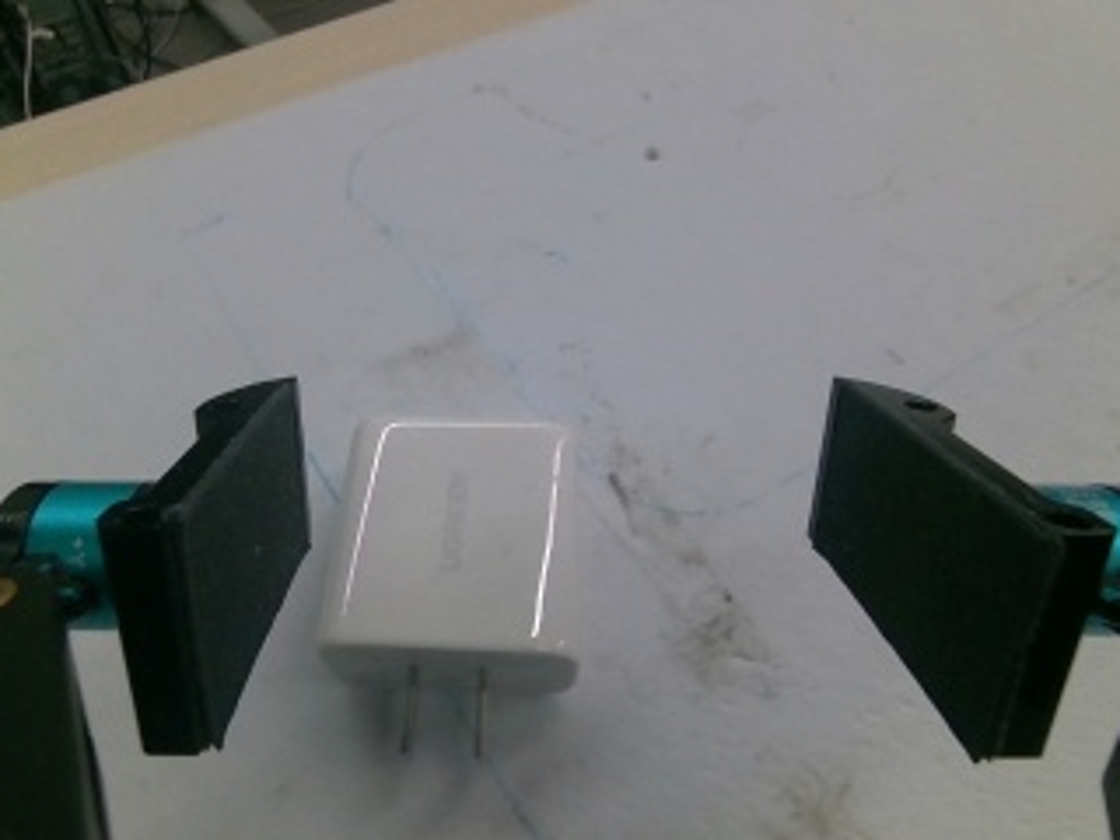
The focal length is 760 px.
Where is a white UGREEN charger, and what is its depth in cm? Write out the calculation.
Pixel: (449, 589)
Edge pixels: (448, 421), (448, 687)
Size in the image = 687 - 421 = 266 px
Physical size: about 5.2 cm
Distance from the camera = focal length * physical size / size in the image = 760 * 5.2 / 266 = 14.9 cm
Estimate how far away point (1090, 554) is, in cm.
6.8
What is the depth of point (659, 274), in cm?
21.8
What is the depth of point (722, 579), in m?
0.166
